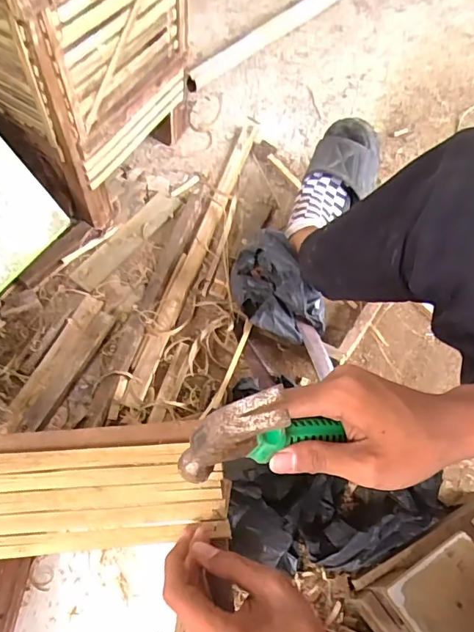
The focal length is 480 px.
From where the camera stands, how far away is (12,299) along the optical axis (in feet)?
2.767

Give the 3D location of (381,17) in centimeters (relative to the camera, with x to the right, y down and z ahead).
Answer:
(35.0, -68.7, 135.8)

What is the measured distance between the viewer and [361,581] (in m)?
0.598

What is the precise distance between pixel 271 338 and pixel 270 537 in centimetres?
36.1

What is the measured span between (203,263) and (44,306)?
0.293 m

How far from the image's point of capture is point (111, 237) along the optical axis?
934mm

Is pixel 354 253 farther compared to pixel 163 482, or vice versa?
pixel 354 253

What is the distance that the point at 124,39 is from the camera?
0.829m

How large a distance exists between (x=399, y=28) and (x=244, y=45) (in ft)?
1.358

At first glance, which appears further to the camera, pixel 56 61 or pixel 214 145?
pixel 214 145

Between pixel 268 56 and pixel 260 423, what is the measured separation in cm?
113.6

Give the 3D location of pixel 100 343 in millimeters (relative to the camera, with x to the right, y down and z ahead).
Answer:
(-231, 58, 812)

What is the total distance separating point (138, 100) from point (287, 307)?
43.4 cm

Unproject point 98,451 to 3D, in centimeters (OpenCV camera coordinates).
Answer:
(-11.4, 11.4, 37.6)

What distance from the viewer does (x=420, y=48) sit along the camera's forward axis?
1319 millimetres

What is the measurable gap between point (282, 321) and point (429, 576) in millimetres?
445

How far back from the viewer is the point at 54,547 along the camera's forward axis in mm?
336

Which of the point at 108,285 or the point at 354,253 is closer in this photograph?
the point at 354,253

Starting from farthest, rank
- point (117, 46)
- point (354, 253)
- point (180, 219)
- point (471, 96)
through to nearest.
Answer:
point (471, 96)
point (180, 219)
point (117, 46)
point (354, 253)

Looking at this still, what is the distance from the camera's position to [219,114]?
113.2 centimetres

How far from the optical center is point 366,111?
3.859 ft

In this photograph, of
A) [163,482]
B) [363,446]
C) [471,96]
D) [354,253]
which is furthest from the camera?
[471,96]

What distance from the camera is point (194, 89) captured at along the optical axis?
116.3cm
